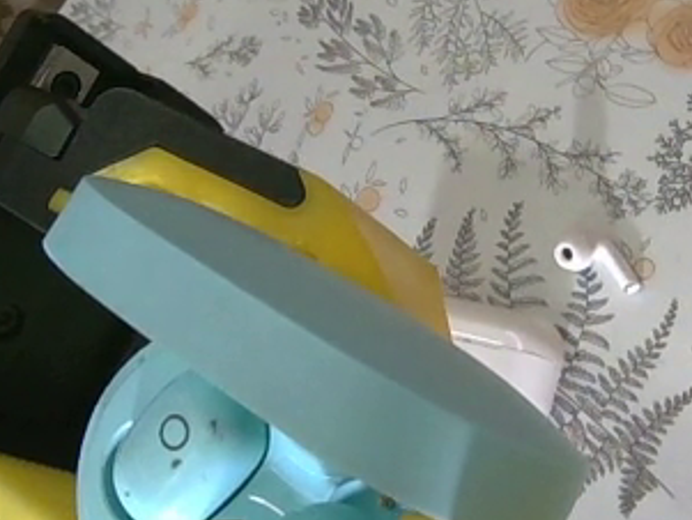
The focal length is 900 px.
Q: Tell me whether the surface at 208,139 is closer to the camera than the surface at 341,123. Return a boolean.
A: True
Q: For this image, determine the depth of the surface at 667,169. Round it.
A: 13 inches.
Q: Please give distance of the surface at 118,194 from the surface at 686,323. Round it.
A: 10 inches.
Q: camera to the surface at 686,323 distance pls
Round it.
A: 12 inches.
